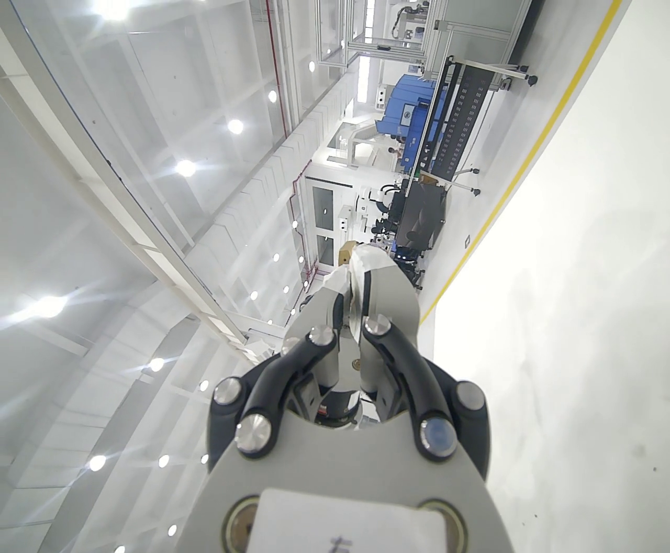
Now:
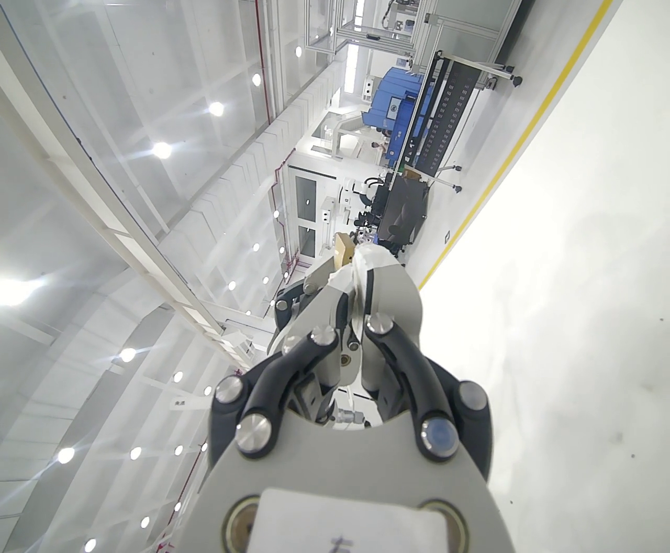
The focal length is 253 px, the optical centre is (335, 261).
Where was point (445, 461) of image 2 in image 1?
[443, 460]
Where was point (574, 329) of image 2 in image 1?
[592, 337]
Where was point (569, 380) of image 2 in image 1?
[588, 388]
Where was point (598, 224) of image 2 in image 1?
[612, 231]
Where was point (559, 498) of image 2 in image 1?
[579, 505]
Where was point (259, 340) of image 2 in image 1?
hidden
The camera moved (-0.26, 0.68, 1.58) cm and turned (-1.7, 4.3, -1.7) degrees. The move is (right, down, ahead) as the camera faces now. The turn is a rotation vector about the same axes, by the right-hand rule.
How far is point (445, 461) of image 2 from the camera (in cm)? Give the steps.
Match in image 1: (443, 460)
Lens distortion: too large to triangulate
Depth by eye ~ 5.9 cm
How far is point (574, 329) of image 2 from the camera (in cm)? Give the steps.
Match in image 1: (592, 337)
Lens distortion: too large to triangulate
Depth by eye ~ 22.0 cm
